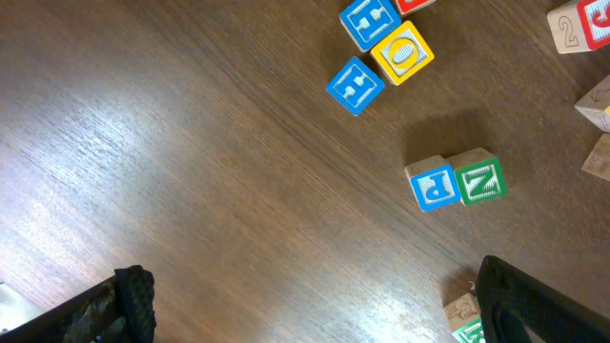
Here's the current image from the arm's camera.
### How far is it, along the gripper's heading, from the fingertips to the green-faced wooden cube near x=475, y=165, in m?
0.127 metres

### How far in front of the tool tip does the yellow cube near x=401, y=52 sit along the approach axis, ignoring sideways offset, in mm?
148 millimetres

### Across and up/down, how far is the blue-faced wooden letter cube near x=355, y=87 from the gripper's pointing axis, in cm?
Right: 3.5 centimetres and up: 3.0 centimetres

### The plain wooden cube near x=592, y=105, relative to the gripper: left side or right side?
Right

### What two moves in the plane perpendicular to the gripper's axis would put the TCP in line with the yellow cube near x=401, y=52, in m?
Right: 0.064 metres and up: 0.053 metres

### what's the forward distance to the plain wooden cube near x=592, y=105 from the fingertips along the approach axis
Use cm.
13.7 centimetres

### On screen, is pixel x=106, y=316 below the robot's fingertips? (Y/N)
Y

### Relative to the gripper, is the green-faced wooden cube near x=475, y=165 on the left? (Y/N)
N

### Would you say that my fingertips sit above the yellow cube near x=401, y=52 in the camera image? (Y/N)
N

